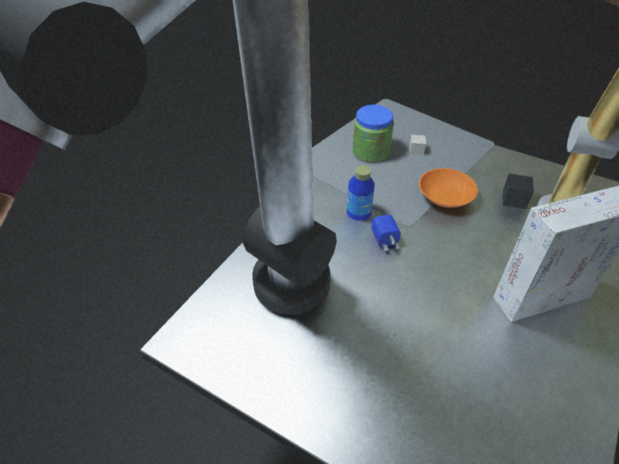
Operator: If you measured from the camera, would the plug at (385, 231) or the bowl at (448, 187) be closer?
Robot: That's the plug.
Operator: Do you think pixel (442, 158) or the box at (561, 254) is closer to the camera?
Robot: The box at (561, 254) is closest.
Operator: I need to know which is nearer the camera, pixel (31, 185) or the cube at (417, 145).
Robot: The cube at (417, 145) is closer.
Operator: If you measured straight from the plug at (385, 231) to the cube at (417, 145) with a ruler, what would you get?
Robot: Roughly 12.2 inches.
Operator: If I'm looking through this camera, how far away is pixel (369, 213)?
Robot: That's 39.0 inches.
